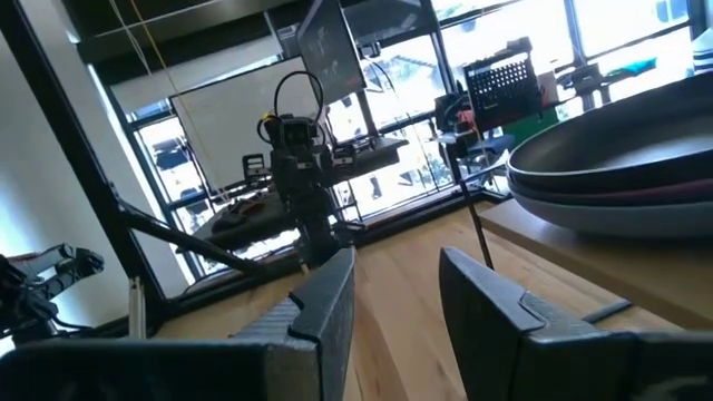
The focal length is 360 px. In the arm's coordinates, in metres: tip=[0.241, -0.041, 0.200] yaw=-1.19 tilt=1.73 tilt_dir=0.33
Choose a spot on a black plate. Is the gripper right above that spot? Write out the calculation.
Black plate: at (635, 145)
Where the gripper would land: below the image
Offset right in the image ≈ 0.204 m
Offset up in the image ≈ 0.187 m
Image right, in the arm's axes = (cos(yaw), sin(yaw)) = (cos(-1.19), sin(-1.19)) = (0.372, -0.928)
Image up, in the arm's axes = (-sin(yaw), cos(yaw)) = (0.928, 0.372)
Move = offset right × image right + offset up × image up = 0.204 × (0.372, -0.928) + 0.187 × (0.928, 0.372) = (0.249, -0.120) m
New position = tip + move = (0.241, -0.041) + (0.249, -0.120) = (0.490, -0.161) m
Distance to move = √(0.249² + (-0.120)²) = 0.276 m
Lined up (within 0.02 m)? 0.276 ≥ 0.02, so no
